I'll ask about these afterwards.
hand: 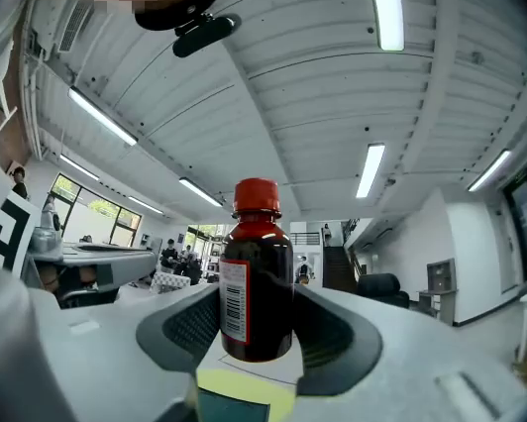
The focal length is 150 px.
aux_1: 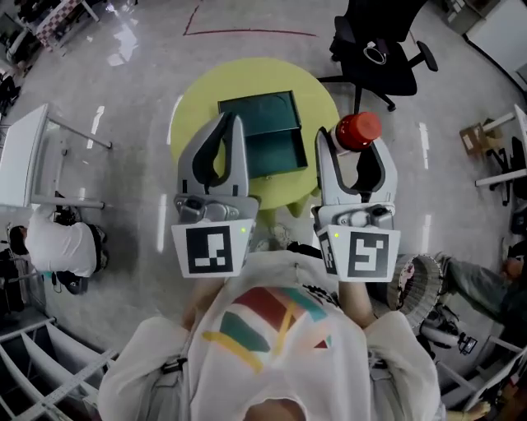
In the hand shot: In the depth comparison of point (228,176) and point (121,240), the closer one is point (228,176).
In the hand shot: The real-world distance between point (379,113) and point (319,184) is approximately 5 ft.
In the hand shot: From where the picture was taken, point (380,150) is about 4 ft away.
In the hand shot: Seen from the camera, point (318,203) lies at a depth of 11 ft.
